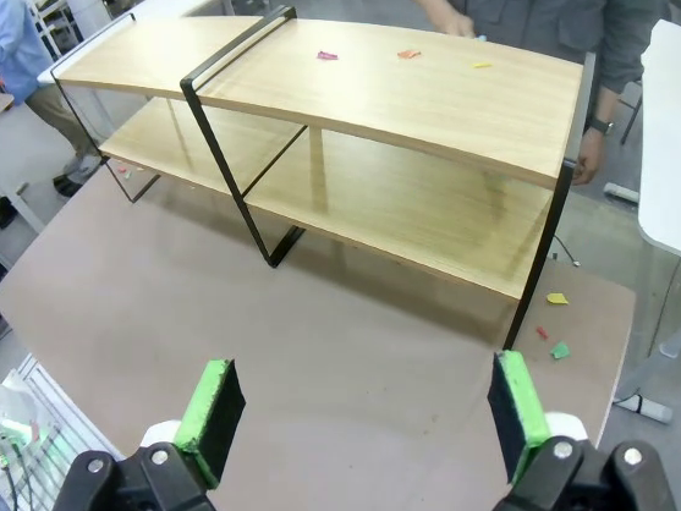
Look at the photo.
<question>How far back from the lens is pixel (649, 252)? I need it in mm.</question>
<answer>approximately 1439 millimetres</answer>
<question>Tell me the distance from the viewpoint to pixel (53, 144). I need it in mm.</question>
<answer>approximately 2933 millimetres</answer>
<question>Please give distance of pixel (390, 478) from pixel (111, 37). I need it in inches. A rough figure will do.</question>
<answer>approximately 34 inches</answer>
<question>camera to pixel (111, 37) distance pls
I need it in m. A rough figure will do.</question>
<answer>approximately 0.68 metres</answer>
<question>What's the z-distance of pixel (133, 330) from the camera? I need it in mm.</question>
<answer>approximately 701 millimetres</answer>
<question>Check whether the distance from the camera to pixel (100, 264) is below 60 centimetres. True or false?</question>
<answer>false</answer>
